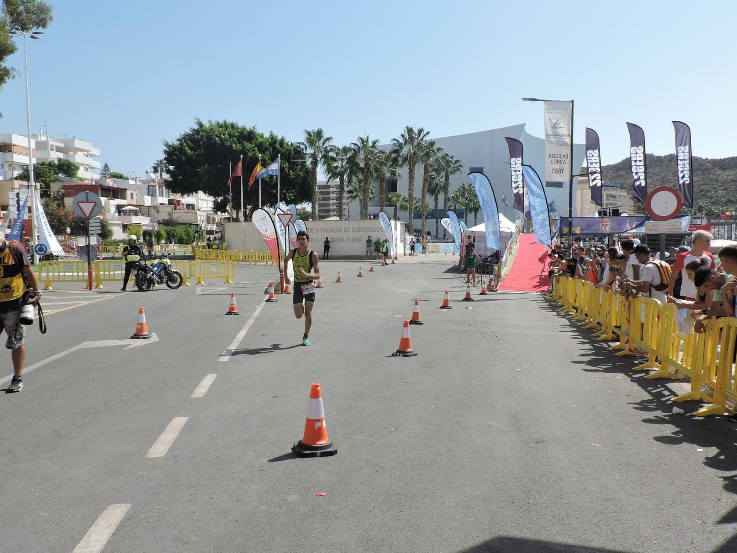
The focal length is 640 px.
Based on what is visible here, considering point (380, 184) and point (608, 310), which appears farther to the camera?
point (380, 184)

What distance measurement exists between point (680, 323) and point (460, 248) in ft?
91.3

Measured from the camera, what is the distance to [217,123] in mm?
68937

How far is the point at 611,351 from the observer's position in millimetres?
10716

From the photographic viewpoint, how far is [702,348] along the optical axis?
23.2 ft

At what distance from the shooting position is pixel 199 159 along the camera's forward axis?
2665 inches

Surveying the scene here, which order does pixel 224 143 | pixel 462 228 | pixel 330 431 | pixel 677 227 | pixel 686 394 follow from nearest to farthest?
pixel 330 431 < pixel 686 394 < pixel 677 227 < pixel 462 228 < pixel 224 143

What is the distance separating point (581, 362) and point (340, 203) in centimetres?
6348

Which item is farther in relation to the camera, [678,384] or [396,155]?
[396,155]

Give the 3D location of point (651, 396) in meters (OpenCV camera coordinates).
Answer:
(3.41, 1.44, 7.55)

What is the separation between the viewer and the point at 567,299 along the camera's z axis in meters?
17.9

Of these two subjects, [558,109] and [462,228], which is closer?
[558,109]

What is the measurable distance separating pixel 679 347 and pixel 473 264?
1786 centimetres

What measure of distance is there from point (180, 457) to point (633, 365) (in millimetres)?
7089

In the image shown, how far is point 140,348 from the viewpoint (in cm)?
1086

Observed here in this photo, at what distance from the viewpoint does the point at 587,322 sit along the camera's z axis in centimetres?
1404

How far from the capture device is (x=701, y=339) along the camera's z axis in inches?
279

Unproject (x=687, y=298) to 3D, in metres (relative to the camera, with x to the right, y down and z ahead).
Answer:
(4.54, 0.31, 8.94)

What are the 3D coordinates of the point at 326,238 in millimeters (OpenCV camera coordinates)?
(-3699, -3351, 56356)

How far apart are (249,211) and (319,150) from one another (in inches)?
413

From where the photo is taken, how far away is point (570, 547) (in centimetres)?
358

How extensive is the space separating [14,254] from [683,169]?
93.1ft

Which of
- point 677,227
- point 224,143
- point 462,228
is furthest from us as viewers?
point 224,143
